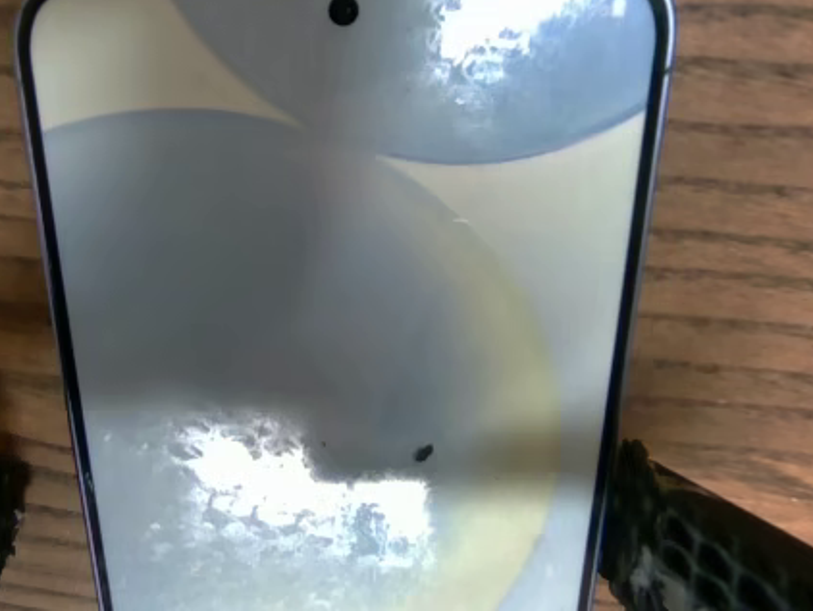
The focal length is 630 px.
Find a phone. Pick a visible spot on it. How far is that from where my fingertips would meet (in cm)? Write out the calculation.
Where the fingertips would meet: at (309, 487), depth ≈ 9.5 cm
Phone: at (341, 265), depth ≈ 7.8 cm
Ahead = object depth − fingertip depth = 7.8 − 9.5 = -1.7 cm
Right of the fingertips ≈ 0.4 cm
Down from the fingertips ≈ -3.4 cm
Distance = √(ahead² + right² + down²) = √((-1.7)² + 0.4² + (-3.4)²) = 3.8 cm
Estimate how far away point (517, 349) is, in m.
0.082
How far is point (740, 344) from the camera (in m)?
0.090
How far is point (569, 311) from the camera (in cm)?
8.0
